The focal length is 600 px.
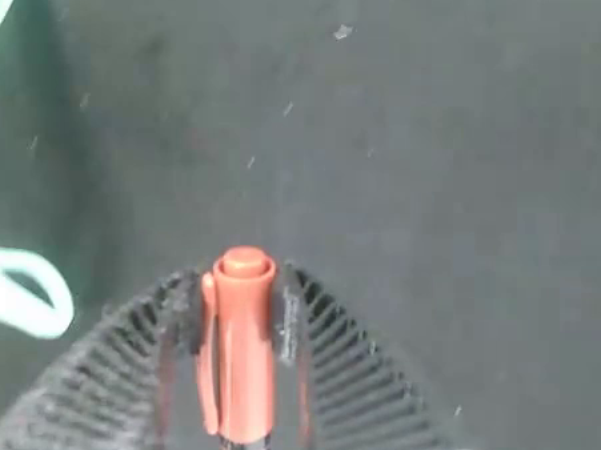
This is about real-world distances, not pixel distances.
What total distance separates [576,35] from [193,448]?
0.818 ft

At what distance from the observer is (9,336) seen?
27.0cm

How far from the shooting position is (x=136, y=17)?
25.3cm

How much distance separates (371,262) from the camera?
0.27m

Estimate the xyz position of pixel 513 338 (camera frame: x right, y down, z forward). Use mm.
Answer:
(97, 52, 277)

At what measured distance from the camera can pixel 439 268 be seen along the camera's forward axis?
10.69 inches

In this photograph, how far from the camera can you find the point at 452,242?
0.27m

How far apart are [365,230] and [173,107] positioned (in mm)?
100

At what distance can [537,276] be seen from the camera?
0.896 ft

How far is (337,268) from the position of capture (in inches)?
10.63

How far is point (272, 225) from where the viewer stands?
268mm

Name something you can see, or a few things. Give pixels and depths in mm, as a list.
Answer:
- red pen (240, 353): 130 mm
- strap (4, 285): 262 mm

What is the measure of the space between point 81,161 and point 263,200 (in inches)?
3.17

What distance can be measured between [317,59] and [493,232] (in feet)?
0.36

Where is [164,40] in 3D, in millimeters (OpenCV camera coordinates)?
(-58, -79, 255)
